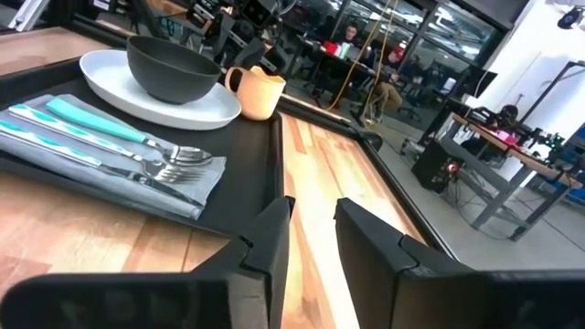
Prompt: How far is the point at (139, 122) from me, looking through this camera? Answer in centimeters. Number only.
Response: 42

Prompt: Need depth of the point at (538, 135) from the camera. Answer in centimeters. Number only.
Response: 309

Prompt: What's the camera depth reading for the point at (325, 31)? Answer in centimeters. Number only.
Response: 421

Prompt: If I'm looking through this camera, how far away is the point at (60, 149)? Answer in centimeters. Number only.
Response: 30

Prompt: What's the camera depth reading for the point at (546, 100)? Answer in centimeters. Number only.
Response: 371

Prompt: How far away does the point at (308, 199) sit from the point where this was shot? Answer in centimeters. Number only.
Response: 45

